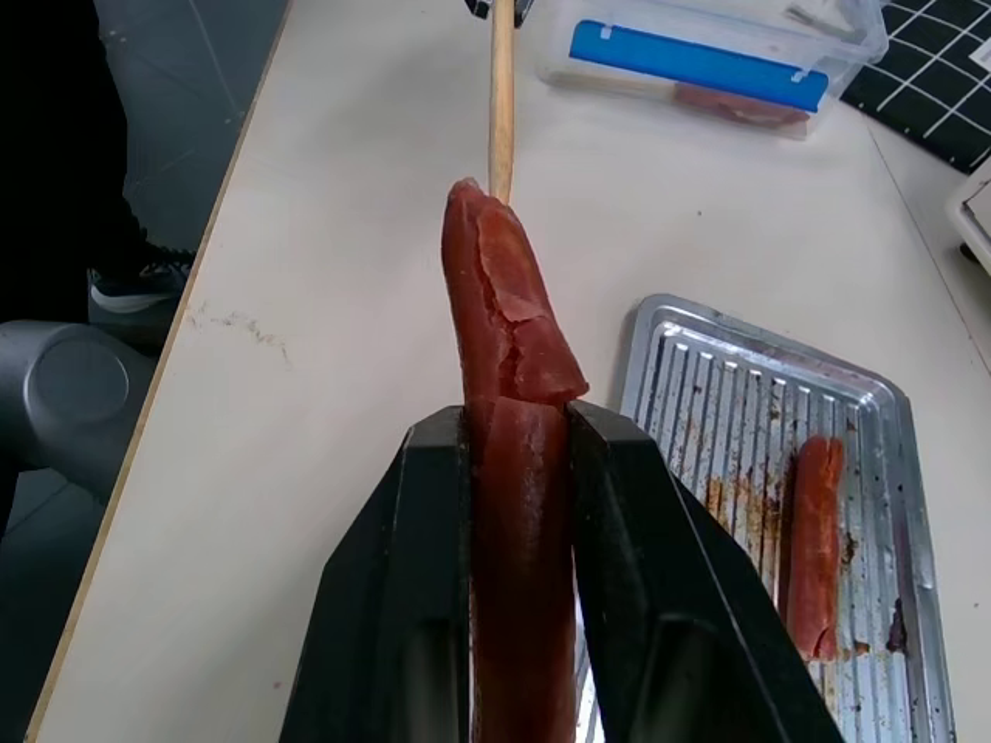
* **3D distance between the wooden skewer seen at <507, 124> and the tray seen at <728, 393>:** 20 centimetres.
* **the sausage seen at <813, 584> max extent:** 9 centimetres.
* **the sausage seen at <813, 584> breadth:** 2 centimetres.
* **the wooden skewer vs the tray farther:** The tray.
